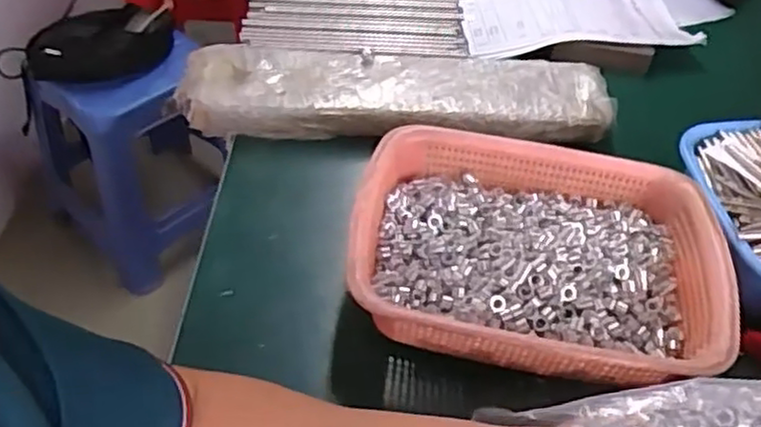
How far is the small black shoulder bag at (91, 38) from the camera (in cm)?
126.6
